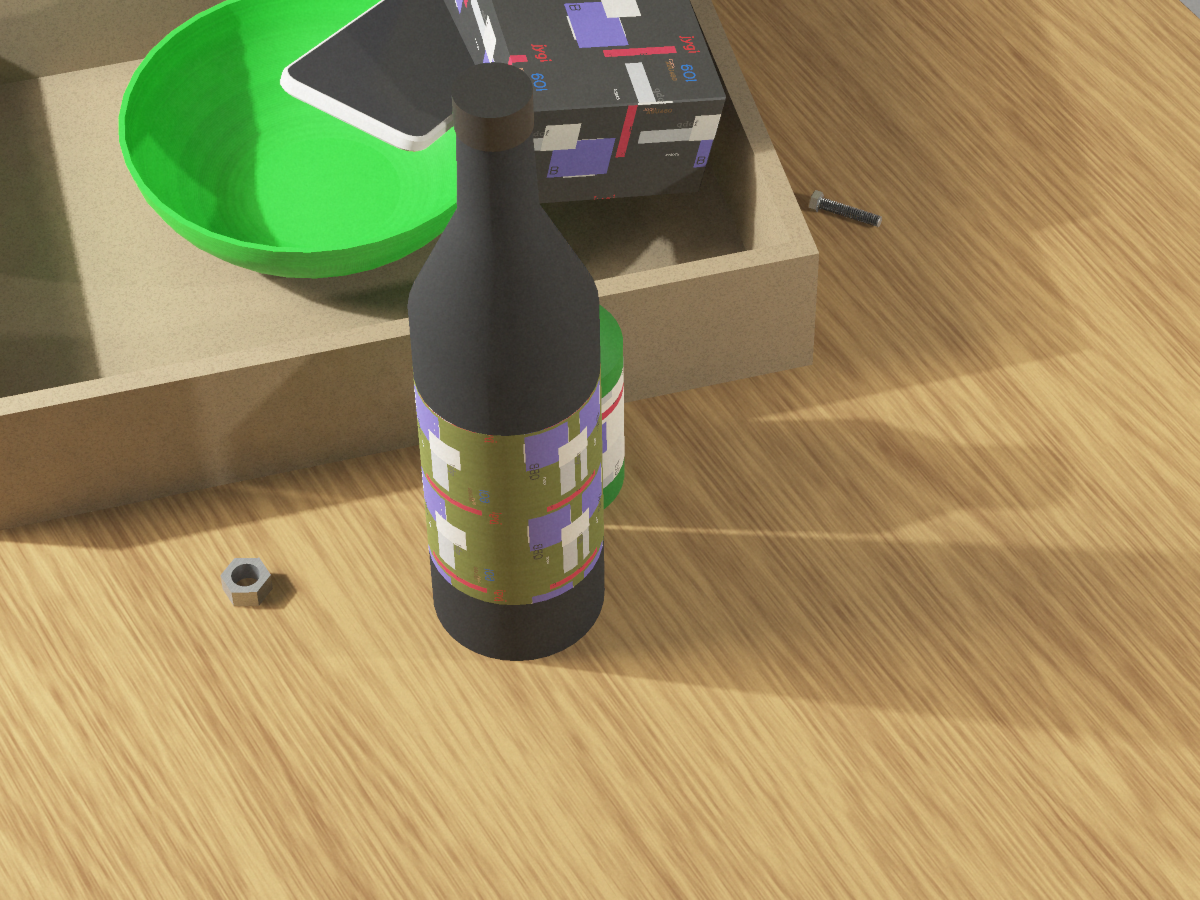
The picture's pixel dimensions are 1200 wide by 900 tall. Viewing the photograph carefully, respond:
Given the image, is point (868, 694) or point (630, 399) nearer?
point (868, 694)

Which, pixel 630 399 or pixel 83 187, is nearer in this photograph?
pixel 630 399

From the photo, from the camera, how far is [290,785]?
4.257 ft

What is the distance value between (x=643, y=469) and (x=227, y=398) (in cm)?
19.2

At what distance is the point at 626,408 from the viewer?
1432mm

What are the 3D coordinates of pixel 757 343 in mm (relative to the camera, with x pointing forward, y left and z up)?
(1426, -73, 49)

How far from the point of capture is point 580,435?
124.5 centimetres

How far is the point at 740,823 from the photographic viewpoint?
1.282 m

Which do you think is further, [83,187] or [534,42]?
[83,187]

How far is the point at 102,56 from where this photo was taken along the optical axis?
5.179 ft

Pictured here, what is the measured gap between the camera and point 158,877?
1269 millimetres

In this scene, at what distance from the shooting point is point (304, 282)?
148.2 centimetres

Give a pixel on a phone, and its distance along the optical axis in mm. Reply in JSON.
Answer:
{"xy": [387, 72], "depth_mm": 1433}

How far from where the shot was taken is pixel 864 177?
1.528 meters

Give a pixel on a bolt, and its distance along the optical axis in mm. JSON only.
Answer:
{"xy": [842, 209], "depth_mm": 1505}

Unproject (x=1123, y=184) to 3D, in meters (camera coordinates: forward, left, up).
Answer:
(1.523, -0.258, 0.131)

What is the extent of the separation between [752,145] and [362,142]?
0.707 feet

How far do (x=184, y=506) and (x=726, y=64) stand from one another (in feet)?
1.095
